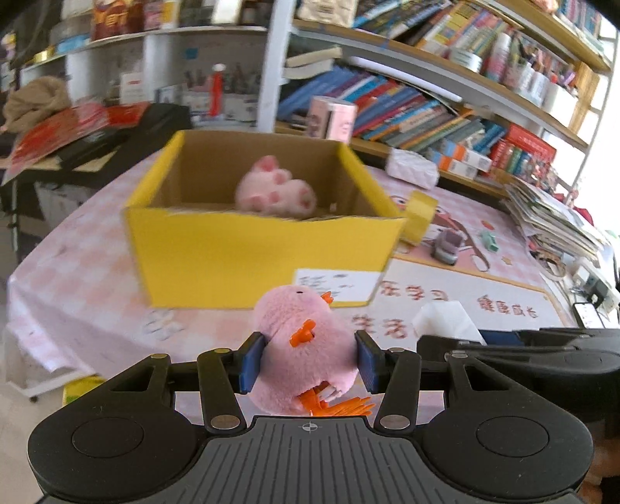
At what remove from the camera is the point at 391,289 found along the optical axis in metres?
0.355

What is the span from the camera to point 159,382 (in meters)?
0.073

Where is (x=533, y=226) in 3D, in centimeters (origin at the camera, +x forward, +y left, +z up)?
(54.6, -53.9, 9.9)

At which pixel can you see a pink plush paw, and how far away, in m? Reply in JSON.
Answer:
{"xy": [277, 192], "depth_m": 0.366}

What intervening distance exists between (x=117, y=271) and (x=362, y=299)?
0.288 meters

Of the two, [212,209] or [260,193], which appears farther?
[212,209]

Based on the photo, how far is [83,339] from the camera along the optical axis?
216mm

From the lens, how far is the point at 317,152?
15.78 inches

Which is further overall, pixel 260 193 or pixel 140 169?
pixel 140 169

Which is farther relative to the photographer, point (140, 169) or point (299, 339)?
point (140, 169)

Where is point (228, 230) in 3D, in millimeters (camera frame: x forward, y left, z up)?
(219, 65, 29)

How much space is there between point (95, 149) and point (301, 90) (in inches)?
20.99

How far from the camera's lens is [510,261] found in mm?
485

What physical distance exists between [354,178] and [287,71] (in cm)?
46.1

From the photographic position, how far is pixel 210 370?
0.085 m

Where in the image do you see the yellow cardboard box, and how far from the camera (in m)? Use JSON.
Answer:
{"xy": [252, 264], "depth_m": 0.249}

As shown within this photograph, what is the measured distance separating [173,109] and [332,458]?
2.742ft

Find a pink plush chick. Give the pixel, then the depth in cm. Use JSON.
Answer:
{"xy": [306, 349], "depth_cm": 12.2}

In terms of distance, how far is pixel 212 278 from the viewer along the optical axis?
250 mm

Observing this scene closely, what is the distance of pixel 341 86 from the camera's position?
2.118 feet
